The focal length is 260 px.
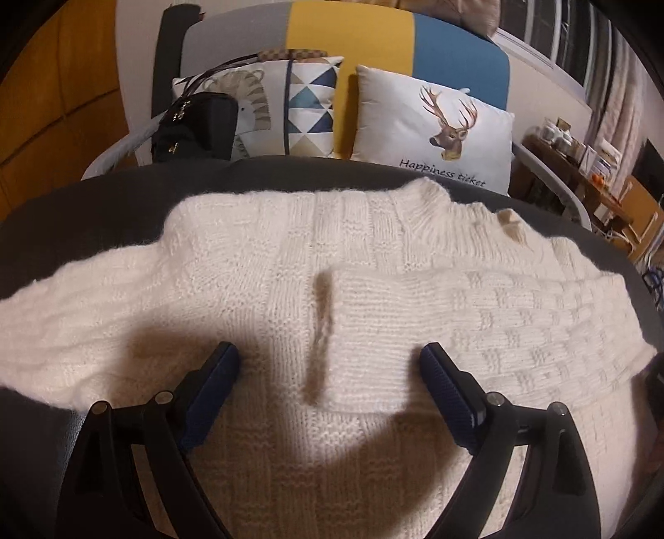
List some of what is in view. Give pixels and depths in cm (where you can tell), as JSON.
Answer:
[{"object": "white knit sweater", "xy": [373, 257], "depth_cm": 14.7}, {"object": "cluttered wooden shelf", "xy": [581, 165]}, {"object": "sofa", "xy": [353, 37]}, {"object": "black bag", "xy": [194, 128], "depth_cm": 47.1}, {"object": "triangle-patterned cushion", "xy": [307, 111], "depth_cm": 53.9}, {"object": "deer-print cushion", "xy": [436, 132], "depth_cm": 54.0}]

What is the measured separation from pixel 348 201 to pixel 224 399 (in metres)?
0.14

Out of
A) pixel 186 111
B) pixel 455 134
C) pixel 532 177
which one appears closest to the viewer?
pixel 186 111

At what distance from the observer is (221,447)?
8.0 cm

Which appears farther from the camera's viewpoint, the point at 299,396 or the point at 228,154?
the point at 228,154

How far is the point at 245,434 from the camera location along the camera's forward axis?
85mm

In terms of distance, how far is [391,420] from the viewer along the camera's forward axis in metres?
0.09

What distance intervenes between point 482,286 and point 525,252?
0.08 metres

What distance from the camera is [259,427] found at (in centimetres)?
8.8

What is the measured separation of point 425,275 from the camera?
0.14 metres

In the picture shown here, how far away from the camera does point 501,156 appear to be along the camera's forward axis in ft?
1.86

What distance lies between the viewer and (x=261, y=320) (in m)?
0.12

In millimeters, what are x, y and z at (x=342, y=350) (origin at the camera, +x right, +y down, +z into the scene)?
(7, 31, 103)

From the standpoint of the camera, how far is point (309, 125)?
0.56 m

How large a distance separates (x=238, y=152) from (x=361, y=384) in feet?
2.23

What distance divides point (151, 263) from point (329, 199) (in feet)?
0.42

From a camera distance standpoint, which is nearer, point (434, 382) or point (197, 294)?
point (434, 382)

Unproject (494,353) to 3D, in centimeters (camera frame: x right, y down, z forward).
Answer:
(9.2, 4.2, 11.3)
